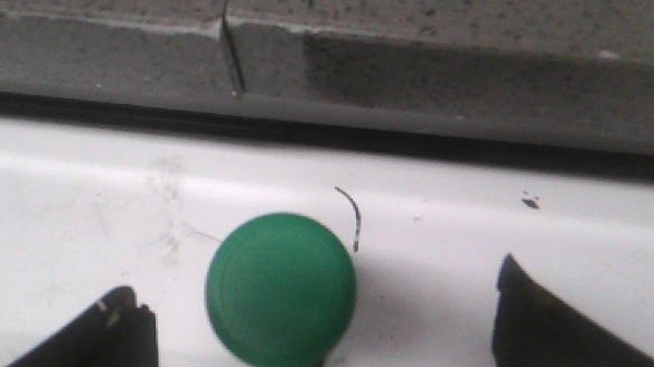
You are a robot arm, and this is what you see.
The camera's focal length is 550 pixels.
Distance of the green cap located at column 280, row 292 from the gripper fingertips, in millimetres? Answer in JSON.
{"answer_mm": 23}
